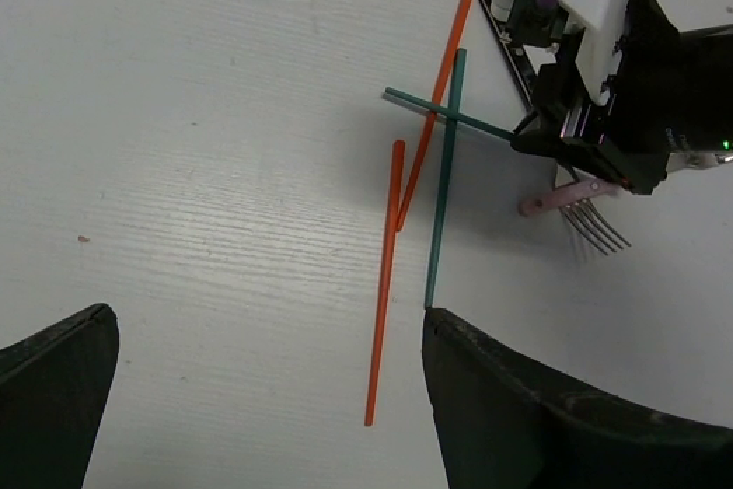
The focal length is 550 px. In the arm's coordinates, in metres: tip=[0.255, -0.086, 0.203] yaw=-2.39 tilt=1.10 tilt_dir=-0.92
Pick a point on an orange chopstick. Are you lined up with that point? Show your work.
Orange chopstick: pixel (447, 62)
Where the gripper would land if lowered vertically: (220, 348)
Gap right in the picture ≈ 0.154 m
Gap up in the picture ≈ 0.200 m
Picture right, in the arm's axes = (cos(yaw), sin(yaw)) = (cos(-2.39), sin(-2.39)) = (-0.731, -0.683)
Picture up, in the arm's axes = (-sin(yaw), cos(yaw)) = (0.683, -0.731)
Move = gap right × picture right + gap up × picture up = 0.154 × (-0.731, -0.683) + 0.200 × (0.683, -0.731) = (0.024, -0.251) m
Target = tip + move = (0.255, -0.086) + (0.024, -0.251) = (0.279, -0.337) m
Length of the move = √(0.024² + (-0.251)²) = 0.252 m
Lined up (within 0.02 m)? 0.252 ≥ 0.02, so no
